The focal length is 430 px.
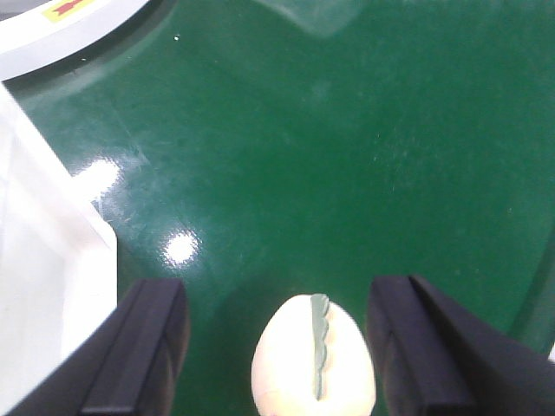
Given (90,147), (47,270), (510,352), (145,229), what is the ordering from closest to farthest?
(510,352)
(47,270)
(145,229)
(90,147)

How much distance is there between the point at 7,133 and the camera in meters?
0.194

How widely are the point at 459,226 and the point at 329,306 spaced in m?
0.169

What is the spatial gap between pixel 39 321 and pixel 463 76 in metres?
0.448

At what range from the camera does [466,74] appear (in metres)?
0.466

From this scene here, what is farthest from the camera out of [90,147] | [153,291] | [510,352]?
[90,147]

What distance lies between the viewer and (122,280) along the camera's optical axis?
34.5 centimetres

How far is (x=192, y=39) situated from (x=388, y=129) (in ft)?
0.755

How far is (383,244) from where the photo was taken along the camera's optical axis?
0.374 metres

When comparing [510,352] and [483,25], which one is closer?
[510,352]

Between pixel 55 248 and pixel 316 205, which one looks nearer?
pixel 55 248

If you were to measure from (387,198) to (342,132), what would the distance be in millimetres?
81

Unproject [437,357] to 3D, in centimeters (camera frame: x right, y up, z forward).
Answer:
(2.9, -3.0, 8.0)

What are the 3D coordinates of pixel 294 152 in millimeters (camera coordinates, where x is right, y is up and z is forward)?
(14, 39, 410)

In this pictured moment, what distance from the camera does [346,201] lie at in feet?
1.281

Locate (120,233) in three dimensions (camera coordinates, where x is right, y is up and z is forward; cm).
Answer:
(-13.4, -3.4, 36.3)

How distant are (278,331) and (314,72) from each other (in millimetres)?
282

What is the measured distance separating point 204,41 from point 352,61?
0.162 meters

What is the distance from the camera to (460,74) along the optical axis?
46.5 centimetres

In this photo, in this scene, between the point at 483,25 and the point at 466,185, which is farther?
the point at 483,25

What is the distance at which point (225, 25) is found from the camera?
0.479 m

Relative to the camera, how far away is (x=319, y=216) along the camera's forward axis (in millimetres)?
382

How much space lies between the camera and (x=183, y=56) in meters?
0.454
